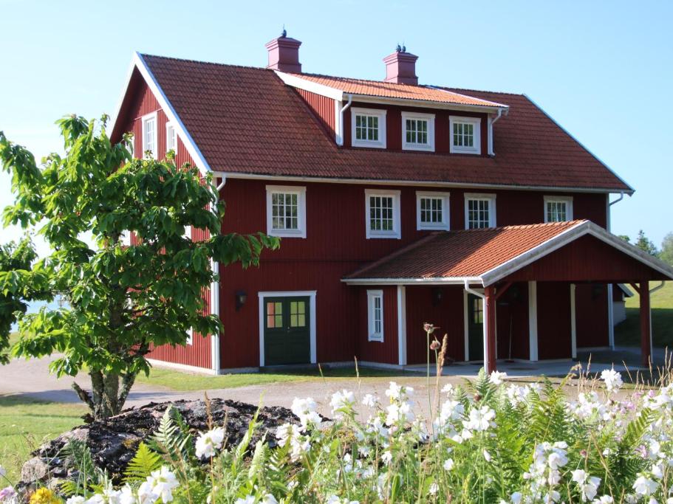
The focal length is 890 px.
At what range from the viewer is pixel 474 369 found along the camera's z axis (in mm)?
22788

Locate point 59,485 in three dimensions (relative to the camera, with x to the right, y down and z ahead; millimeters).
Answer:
(-1786, 1505, 5747)

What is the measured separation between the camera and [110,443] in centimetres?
668

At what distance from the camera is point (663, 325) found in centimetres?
3030

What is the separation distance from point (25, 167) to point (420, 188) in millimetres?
15473

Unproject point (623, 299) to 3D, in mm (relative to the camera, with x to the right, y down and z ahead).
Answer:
(11122, 1834, 34726)

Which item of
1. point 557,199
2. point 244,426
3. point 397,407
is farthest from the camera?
point 557,199

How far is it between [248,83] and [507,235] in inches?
350

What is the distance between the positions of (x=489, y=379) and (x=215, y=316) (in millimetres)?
7480

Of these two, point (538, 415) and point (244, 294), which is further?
point (244, 294)

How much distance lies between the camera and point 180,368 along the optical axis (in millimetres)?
24084

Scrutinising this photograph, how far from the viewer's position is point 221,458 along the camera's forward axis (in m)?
3.71

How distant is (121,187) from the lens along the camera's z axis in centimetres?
1152

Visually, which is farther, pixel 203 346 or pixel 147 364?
pixel 203 346

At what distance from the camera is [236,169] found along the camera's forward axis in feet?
71.7

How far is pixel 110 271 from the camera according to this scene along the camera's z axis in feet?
36.4

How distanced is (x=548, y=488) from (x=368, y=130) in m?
21.8

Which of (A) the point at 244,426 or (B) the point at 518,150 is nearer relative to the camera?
(A) the point at 244,426

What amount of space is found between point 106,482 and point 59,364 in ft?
25.6

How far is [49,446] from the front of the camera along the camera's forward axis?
6.71 meters

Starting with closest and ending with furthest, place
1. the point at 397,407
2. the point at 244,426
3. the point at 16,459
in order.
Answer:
the point at 397,407 < the point at 16,459 < the point at 244,426

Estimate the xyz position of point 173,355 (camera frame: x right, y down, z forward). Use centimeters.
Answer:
(-452, 287, 2472)

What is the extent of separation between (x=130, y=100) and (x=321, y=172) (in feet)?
22.8
